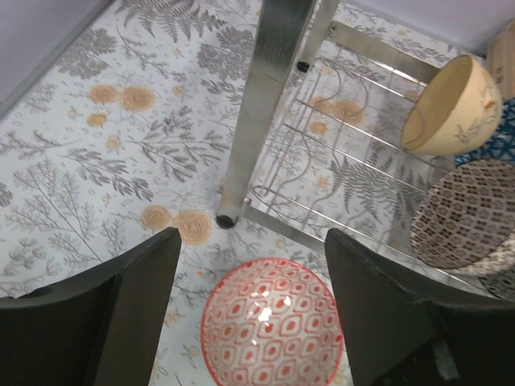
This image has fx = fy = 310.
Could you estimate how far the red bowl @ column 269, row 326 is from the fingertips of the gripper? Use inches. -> Something like 7.1 inches.
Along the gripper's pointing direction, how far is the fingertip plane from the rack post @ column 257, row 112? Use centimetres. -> About 7.1 centimetres.
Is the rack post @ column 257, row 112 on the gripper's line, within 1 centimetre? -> no
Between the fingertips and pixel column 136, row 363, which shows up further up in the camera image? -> In the camera image, the fingertips appear further up.
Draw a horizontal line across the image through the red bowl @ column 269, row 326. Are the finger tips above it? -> Yes.
